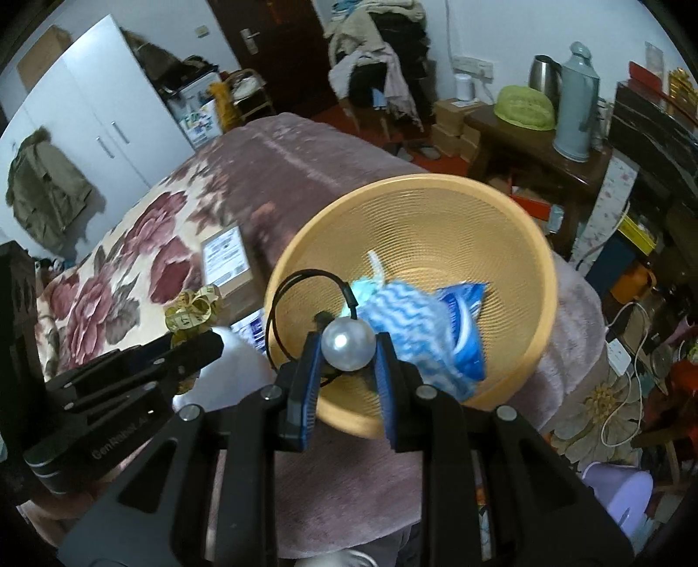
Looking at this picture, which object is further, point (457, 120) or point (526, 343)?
point (457, 120)

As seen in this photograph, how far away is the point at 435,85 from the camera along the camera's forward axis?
4.274 ft

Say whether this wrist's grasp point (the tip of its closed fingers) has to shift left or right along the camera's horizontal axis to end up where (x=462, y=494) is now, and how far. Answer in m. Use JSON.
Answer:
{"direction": "right", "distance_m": 0.024}

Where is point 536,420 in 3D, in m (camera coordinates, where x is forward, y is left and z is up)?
(0.212, -0.214, -0.158)

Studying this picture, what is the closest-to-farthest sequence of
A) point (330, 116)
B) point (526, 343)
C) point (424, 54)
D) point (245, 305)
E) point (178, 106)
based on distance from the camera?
point (526, 343)
point (245, 305)
point (424, 54)
point (178, 106)
point (330, 116)

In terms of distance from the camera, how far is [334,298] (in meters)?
0.311

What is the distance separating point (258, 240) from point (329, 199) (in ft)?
0.533

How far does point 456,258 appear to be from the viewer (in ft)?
1.031

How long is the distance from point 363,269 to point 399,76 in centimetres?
129.2

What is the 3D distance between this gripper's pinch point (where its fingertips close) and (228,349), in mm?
135

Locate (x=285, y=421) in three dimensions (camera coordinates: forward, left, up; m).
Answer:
(0.072, 0.018, -0.043)

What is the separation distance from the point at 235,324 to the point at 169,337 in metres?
0.245

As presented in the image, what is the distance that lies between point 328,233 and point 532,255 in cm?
23.0

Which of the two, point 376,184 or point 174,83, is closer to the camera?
point 376,184

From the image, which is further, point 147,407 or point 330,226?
point 330,226

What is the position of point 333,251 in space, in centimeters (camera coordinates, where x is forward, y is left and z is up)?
(33.1, 1.4, 3.3)

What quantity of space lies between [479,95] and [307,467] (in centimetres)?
168.7

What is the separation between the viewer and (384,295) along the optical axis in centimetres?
29.7

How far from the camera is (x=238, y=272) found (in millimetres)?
378

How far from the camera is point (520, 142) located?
0.626m

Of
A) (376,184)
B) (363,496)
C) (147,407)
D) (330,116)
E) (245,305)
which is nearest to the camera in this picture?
(147,407)

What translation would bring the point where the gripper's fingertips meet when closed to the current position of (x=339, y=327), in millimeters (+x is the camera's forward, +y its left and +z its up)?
(-20, 4, 16)

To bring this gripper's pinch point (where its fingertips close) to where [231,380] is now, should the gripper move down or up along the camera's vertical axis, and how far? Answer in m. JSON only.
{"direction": "down", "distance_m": 0.048}

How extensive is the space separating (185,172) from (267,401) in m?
1.186

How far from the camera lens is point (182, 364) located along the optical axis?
12.3cm

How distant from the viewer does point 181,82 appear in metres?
1.163

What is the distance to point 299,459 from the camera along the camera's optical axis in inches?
10.19
